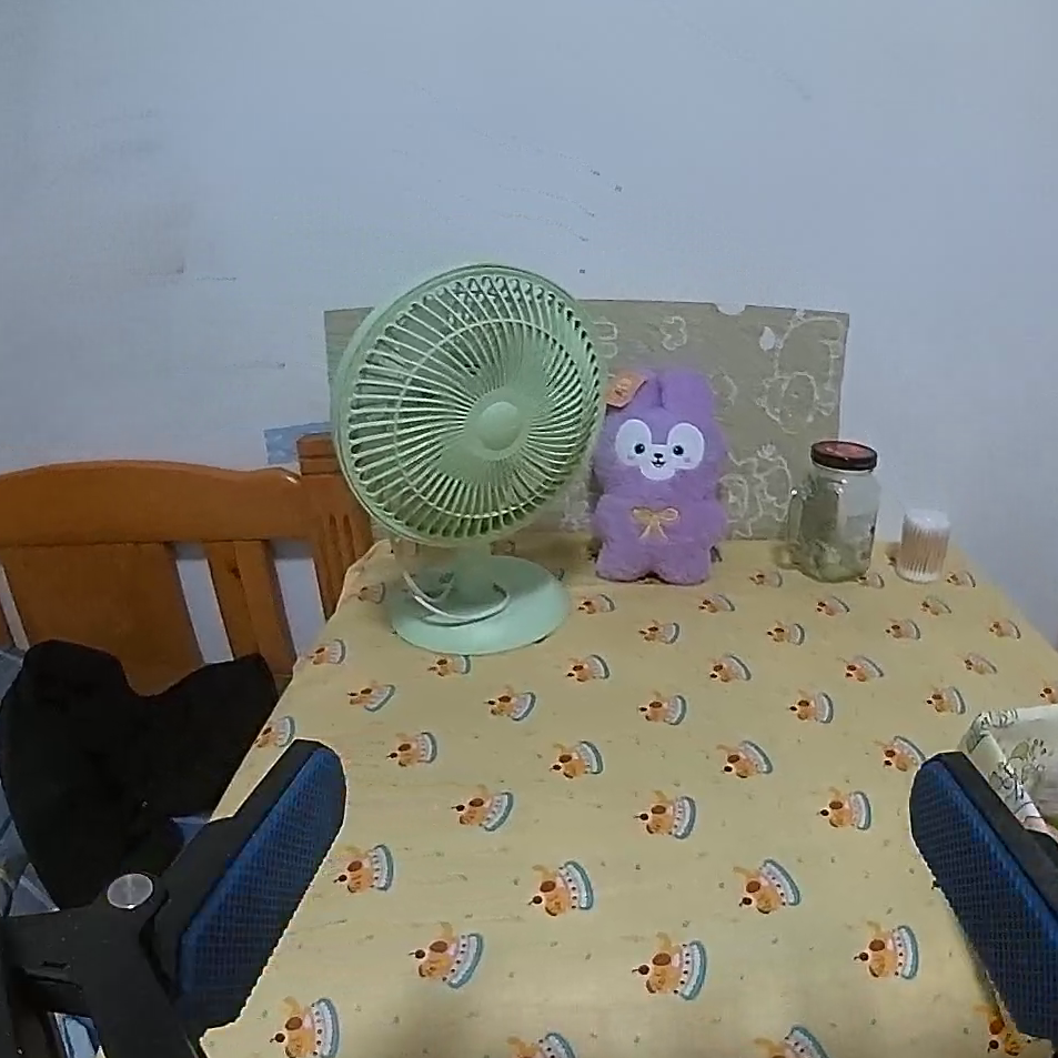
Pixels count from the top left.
**Question:** In image coordinates where x increases rightward, what sign, positive or negative, does the horizontal displacement from the purple plush at <656, 460> to the green fan at <464, 389> have?
**Answer:** negative

**Question:** Does the purple plush at <656, 460> fall short of being as far from the camera as the green fan at <464, 389>?
**Answer:** no

**Question:** Reading the objects left to right like words in a sentence, does the purple plush at <656, 460> come before or after the green fan at <464, 389>?
**Answer:** after

**Question:** If a grasp were aimed at the exact centre of this view, on which side of the fabric bin at <1038, 729> would the gripper close, left or right?
**Answer:** left

